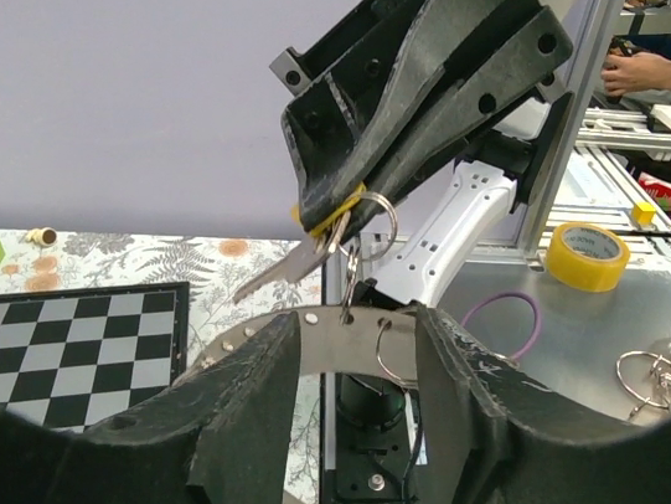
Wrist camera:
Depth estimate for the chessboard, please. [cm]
Roughly 53.9 cm.
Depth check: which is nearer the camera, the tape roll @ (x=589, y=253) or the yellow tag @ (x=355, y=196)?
The yellow tag.
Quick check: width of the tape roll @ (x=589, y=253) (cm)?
Roughly 10.0 cm.
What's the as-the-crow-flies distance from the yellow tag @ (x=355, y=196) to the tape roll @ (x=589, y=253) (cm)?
Roughly 67.8 cm.
